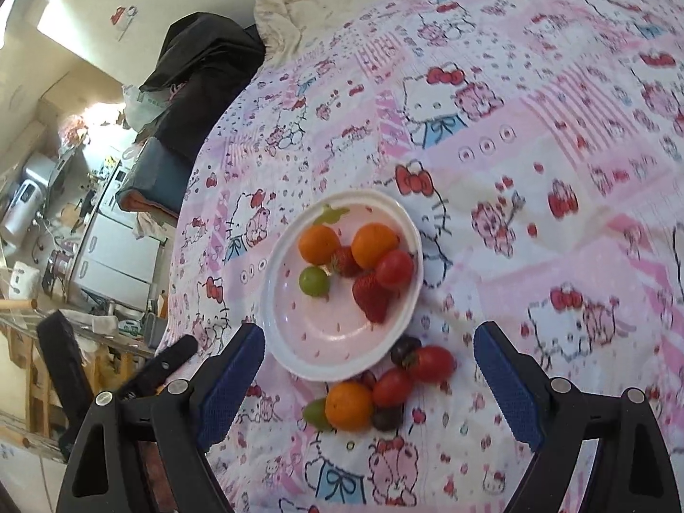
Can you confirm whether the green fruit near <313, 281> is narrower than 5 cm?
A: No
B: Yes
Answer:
B
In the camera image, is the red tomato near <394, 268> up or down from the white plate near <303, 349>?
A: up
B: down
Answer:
A
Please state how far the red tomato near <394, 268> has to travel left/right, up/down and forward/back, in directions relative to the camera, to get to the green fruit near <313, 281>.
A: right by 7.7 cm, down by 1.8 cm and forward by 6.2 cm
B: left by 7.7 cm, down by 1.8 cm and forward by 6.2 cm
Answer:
B
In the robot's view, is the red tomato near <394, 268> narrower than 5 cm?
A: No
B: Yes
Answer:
B
